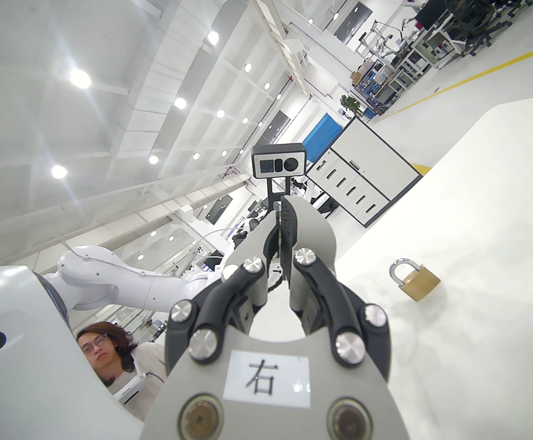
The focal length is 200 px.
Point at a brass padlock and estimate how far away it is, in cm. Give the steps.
Position in the image: (415, 280)
Opposite edges: (393, 262), (430, 292)
Size in pixels = √((430 − 393)² + (292 − 262)²) = 48 px
Physical size ≈ 6.3 cm
Distance from the camera = focal length × physical size ÷ size in pixels = 200 × 6.3 ÷ 48 = 26.2 cm
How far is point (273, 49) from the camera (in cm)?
477.1
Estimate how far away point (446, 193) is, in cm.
35.7
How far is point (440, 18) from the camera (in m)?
3.038
